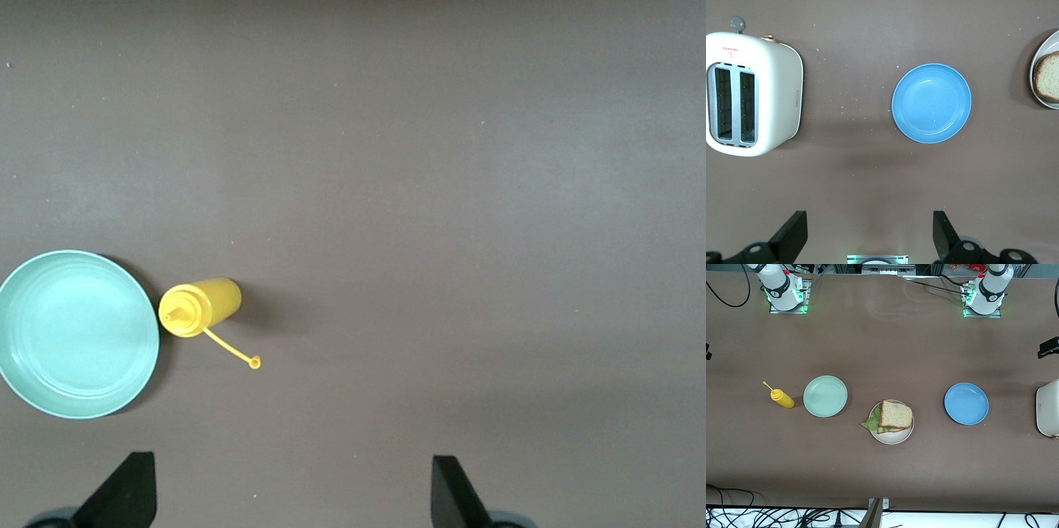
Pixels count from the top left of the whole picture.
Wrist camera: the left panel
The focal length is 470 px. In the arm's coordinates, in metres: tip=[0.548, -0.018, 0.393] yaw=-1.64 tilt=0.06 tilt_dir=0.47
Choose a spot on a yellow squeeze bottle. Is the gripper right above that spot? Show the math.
Yellow squeeze bottle: pixel (199, 305)
Going straight down, the gripper lands at: (326, 321)
Error right in the picture: about -0.107 m
Error up in the picture: about 0.034 m
Picture right, in the arm's axes = (cos(yaw), sin(yaw)) = (cos(-1.64), sin(-1.64)) = (-0.069, -0.998)
Picture up, in the arm's axes = (-sin(yaw), cos(yaw)) = (0.998, -0.069)
Move = error right * picture right + error up * picture up = -0.107 * (-0.069, -0.998) + 0.034 * (0.998, -0.069) = (0.041, 0.104) m
New position = tip + move = (0.548, -0.018) + (0.041, 0.104) = (0.589, 0.086) m
Distance to move = sqrt(0.041^2 + 0.104^2) = 0.112 m
Lined up (within 0.02 m)? 0.112 >= 0.02, so no
